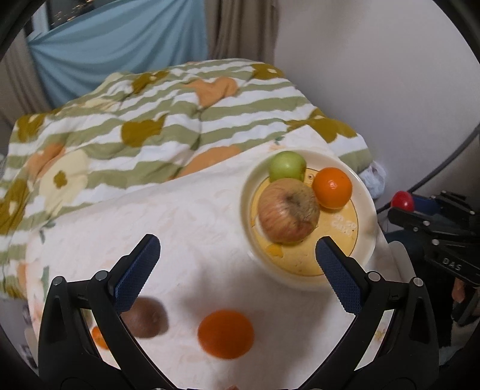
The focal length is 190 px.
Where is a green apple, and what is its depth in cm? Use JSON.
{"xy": [285, 164], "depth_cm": 22.4}
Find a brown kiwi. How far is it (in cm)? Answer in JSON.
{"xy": [145, 320], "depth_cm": 13.2}
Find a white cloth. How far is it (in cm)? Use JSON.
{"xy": [204, 272], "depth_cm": 19.8}
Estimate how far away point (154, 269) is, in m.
0.19
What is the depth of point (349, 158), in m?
0.45
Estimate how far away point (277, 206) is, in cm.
17.4
